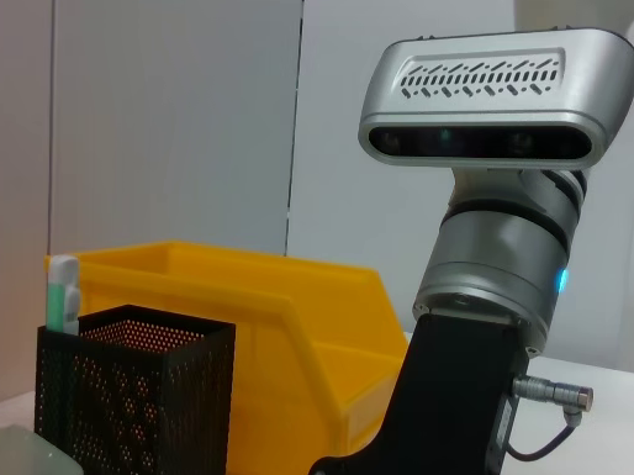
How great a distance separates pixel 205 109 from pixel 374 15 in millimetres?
245

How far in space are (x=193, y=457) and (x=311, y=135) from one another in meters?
0.580

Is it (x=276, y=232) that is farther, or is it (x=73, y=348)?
(x=276, y=232)

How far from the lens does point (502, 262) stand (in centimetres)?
27.7

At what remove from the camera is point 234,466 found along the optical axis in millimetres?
461

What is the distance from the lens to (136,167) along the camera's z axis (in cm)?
66.3

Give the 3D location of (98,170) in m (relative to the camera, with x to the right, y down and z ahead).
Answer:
(-0.180, -0.055, 0.621)

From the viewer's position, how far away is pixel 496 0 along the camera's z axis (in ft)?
2.674

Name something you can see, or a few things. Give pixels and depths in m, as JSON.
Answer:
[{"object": "trash can", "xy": [284, 338], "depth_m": 0.430}, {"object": "pen holder", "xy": [136, 412], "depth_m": 0.348}]

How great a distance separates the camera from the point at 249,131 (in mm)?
821

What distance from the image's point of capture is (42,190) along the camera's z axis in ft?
1.877

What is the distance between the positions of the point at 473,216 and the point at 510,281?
0.031 metres

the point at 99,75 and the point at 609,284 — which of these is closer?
the point at 99,75

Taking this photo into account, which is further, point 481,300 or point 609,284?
point 609,284

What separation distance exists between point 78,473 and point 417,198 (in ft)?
1.974

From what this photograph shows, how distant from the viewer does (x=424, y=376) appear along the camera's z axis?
0.880 ft

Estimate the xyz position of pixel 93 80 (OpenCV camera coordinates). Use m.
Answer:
(-0.178, -0.125, 0.605)

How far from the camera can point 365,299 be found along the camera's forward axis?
550mm
